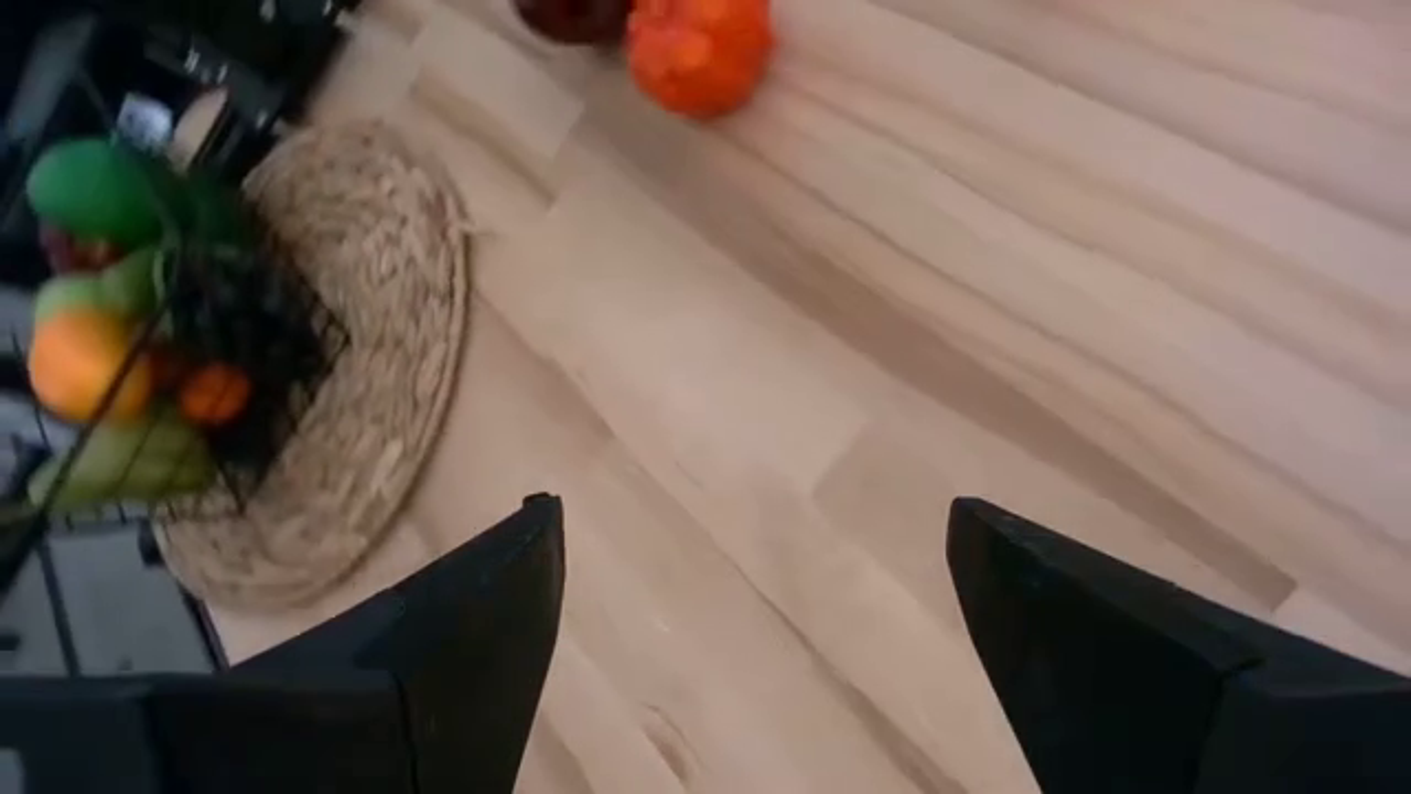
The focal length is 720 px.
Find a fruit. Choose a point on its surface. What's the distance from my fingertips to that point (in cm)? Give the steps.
Where the fingertips would meet: pixel (768, 524), depth ≈ 10.9 cm
Fruit: pixel (697, 40), depth ≈ 34.3 cm
Forward = object depth - fingertip depth = 34.3 - 10.9 = 23.4 cm
Right of the fingertips ≈ -1.1 cm
Down from the fingertips ≈ -19.3 cm
Straight-line distance = √(forward² + right² + down²) = √(23.4² + (-1.1)² + (-19.3)²) = 30.4 cm
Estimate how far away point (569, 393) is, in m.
0.408
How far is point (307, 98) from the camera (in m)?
0.611
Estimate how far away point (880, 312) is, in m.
0.328
